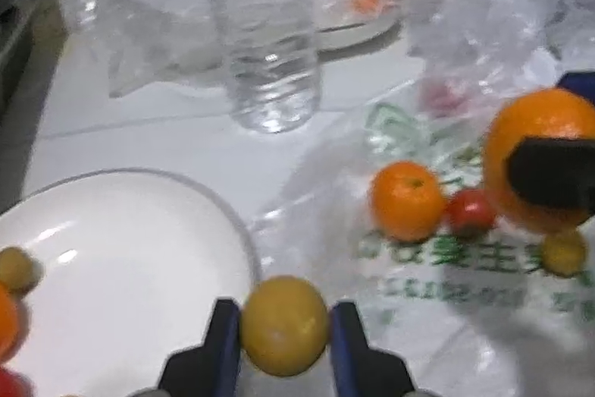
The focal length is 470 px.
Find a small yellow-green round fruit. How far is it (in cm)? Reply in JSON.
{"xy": [283, 327], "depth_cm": 10.9}
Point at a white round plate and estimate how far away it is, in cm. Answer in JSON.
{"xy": [135, 252], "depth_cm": 23.7}
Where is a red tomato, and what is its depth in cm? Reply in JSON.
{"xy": [1, 392], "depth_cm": 15.8}
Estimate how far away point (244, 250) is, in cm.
20.1
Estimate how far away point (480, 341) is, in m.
0.188
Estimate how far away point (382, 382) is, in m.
0.086
